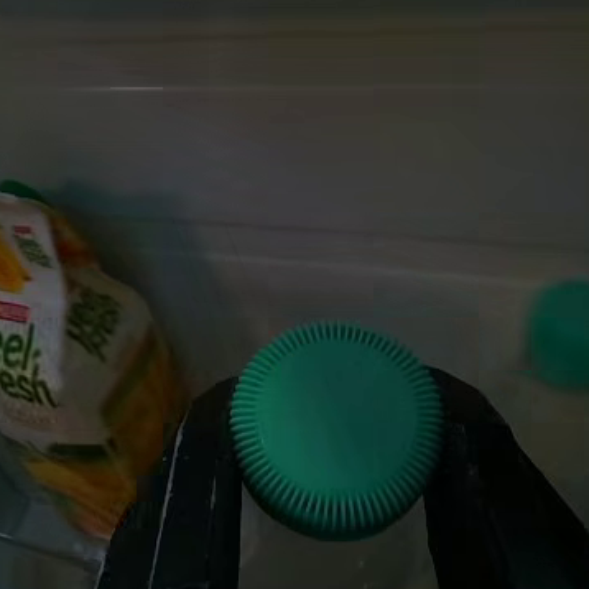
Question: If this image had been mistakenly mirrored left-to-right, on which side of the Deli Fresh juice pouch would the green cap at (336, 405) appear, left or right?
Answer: left

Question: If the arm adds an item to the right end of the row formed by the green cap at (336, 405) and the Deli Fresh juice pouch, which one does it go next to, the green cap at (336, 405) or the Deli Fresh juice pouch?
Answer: the green cap

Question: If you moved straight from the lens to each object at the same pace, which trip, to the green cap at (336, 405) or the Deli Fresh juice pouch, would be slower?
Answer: the Deli Fresh juice pouch

